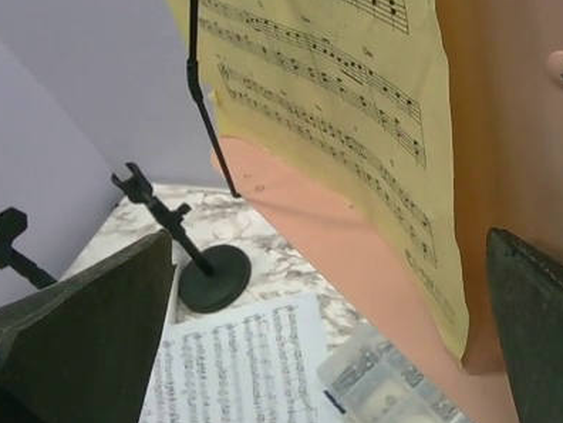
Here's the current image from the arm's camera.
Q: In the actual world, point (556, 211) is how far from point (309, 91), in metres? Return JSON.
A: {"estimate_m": 0.116}
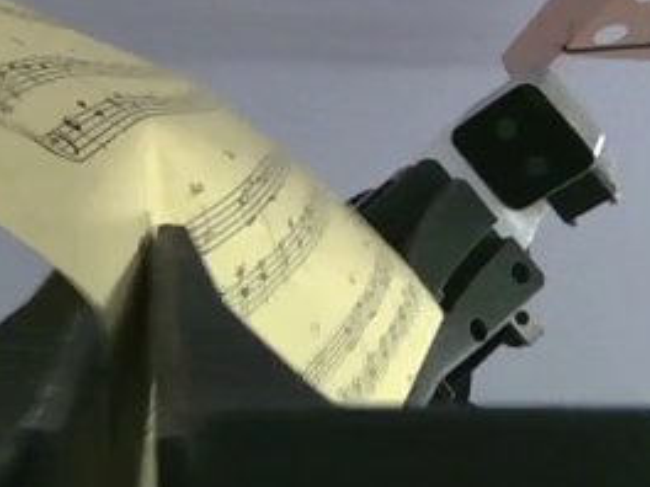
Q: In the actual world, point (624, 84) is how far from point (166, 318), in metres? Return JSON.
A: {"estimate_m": 0.738}
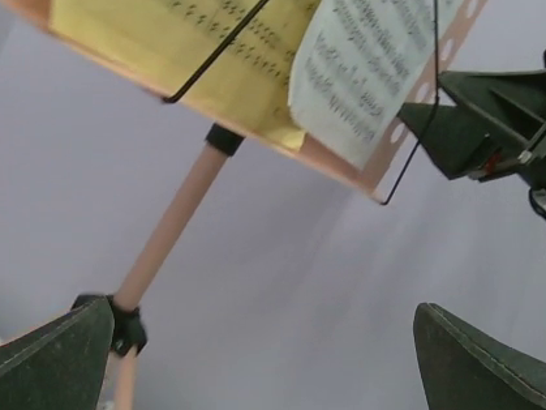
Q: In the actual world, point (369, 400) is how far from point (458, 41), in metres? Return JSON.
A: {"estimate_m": 0.477}
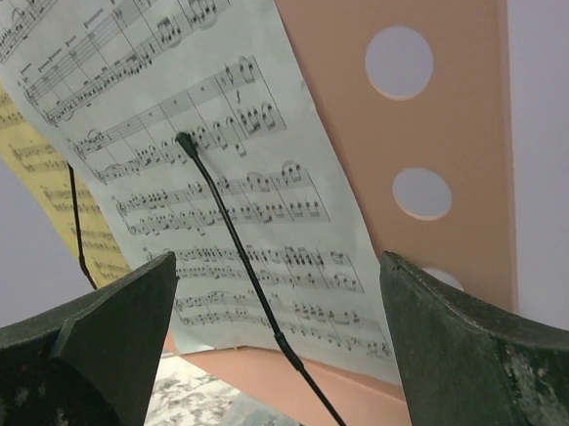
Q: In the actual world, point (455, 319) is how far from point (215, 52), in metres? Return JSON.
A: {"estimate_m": 0.123}
